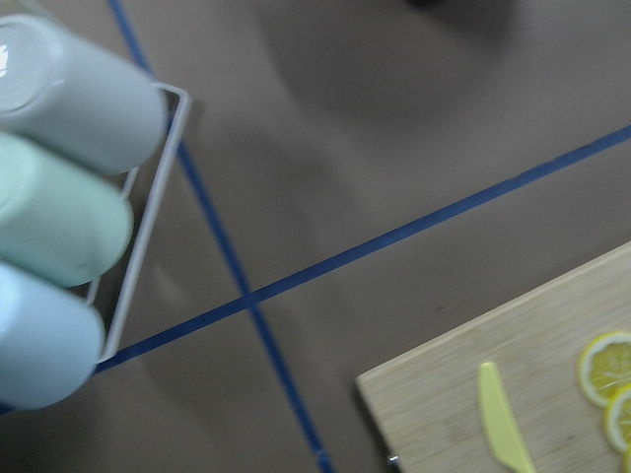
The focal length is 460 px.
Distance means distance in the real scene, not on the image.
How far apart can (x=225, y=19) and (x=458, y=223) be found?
0.258m

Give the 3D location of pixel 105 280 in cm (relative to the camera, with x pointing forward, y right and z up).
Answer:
(37.6, -17.3, -3.4)

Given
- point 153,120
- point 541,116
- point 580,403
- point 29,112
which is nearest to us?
point 29,112

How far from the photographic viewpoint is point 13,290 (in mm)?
227

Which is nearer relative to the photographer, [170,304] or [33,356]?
[33,356]

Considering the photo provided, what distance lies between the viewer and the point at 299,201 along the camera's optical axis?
14.75 inches

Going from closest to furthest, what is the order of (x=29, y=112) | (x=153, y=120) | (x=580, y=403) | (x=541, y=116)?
(x=29, y=112), (x=153, y=120), (x=580, y=403), (x=541, y=116)

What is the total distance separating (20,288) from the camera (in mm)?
231

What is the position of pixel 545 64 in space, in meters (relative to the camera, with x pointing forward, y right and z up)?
(0.372, 0.187, 0.142)

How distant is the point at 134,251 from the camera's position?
1.226ft

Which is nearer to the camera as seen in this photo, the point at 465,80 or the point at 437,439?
the point at 437,439

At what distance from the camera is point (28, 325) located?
0.233m

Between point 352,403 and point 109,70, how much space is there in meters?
0.289

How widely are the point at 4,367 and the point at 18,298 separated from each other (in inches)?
1.48

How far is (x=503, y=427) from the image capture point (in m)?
0.346

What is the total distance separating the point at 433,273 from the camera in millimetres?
367

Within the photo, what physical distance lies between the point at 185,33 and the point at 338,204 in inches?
7.63

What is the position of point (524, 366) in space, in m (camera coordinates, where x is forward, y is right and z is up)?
(0.348, 0.158, -0.097)

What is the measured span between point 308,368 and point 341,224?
11.9cm

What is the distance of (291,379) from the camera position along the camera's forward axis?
1.204 ft

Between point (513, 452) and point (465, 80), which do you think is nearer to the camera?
point (513, 452)

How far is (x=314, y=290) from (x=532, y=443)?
202mm

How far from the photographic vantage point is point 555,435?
0.345 metres
